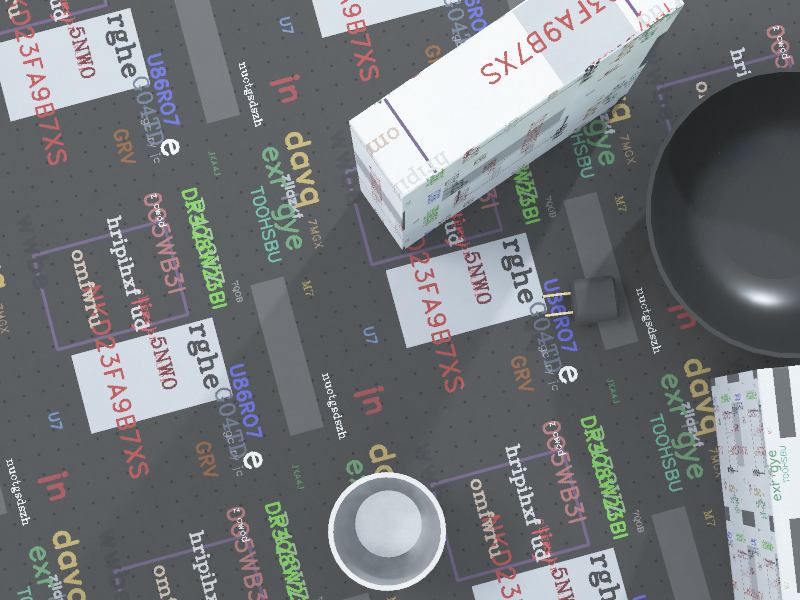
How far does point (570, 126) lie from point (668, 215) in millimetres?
89

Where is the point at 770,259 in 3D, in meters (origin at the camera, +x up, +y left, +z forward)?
(0.027, -0.245, 1.256)

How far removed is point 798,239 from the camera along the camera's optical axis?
125.7cm

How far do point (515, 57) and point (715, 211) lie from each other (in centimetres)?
31.3

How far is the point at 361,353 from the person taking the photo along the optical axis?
1.26 m

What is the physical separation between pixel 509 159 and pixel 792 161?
21.9cm

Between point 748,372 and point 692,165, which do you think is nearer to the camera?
point 748,372

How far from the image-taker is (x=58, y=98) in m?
1.27

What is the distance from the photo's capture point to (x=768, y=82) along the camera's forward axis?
1218 millimetres

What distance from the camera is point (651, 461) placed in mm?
1250

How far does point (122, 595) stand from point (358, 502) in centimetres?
16.9

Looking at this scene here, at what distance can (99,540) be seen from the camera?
1.25 meters

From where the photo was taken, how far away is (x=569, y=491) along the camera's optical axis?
4.098 feet

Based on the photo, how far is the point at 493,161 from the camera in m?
1.11

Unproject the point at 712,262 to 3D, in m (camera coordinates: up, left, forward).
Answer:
(0.025, -0.206, 1.253)

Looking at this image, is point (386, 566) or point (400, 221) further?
point (386, 566)

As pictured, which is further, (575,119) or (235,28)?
(235,28)
